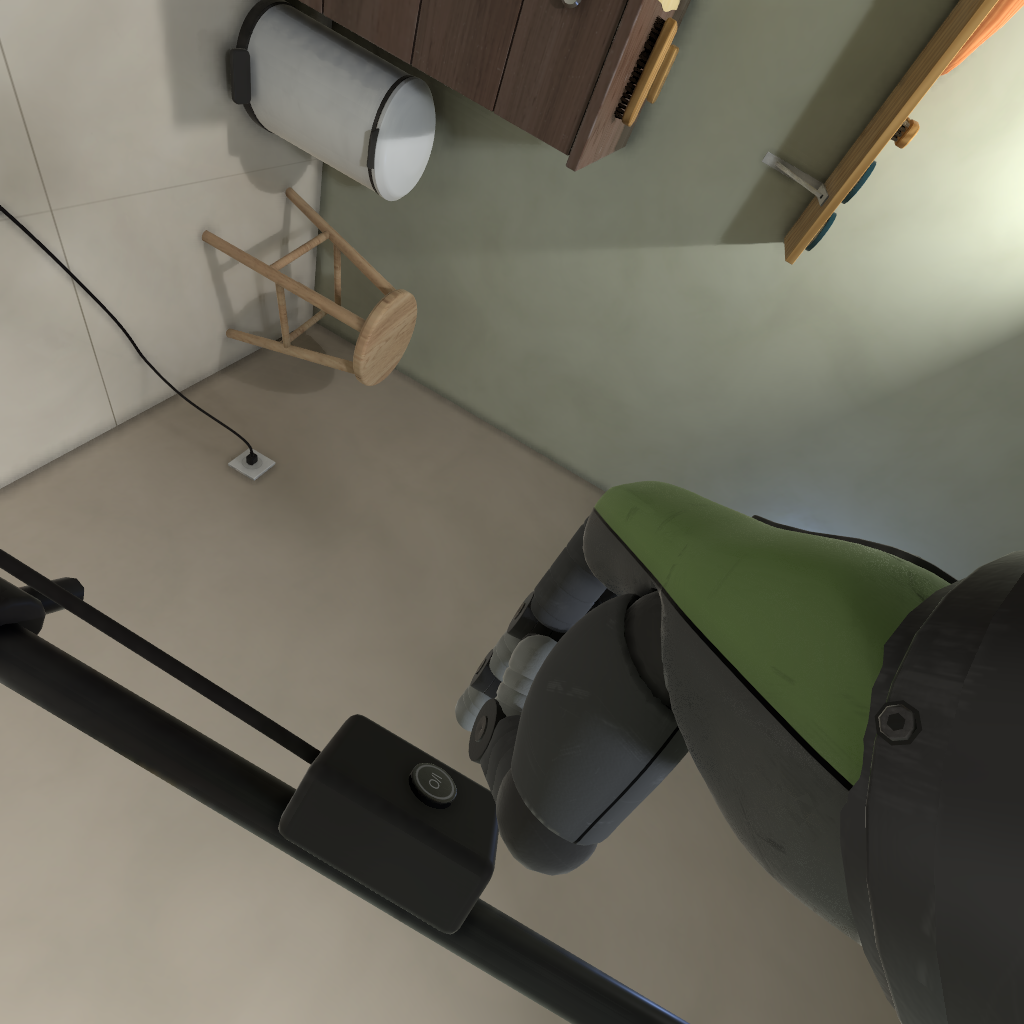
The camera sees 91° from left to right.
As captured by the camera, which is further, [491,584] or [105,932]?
[491,584]

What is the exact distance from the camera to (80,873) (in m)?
0.796

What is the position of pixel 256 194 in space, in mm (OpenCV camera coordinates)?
(-673, -837, 1317)

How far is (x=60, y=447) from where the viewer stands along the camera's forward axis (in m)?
1.190

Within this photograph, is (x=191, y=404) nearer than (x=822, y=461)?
Yes

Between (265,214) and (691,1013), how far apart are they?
2105mm

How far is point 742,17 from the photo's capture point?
0.985 meters

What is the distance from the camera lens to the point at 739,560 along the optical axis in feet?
0.244

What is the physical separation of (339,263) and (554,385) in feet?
2.437

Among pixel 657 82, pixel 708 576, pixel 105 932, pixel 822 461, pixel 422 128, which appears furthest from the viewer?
pixel 822 461

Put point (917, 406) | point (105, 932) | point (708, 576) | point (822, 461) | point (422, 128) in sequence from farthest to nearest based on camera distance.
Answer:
point (822, 461)
point (917, 406)
point (422, 128)
point (105, 932)
point (708, 576)

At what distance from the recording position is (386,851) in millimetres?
160

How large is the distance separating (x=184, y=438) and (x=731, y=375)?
59.92 inches

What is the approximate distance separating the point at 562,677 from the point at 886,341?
152.7 centimetres

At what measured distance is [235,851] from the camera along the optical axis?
877mm

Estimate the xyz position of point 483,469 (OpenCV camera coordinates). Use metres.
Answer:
(-0.096, -0.143, 1.687)

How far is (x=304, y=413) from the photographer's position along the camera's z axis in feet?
5.116

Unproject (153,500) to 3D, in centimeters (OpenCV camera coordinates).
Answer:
(-87.2, -2.8, 121.6)

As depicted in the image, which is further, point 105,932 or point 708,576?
point 105,932

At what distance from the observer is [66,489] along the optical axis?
115.9 cm

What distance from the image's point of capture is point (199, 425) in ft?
4.578

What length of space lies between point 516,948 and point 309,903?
3.083 feet

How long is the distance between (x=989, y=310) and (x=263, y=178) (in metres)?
1.784
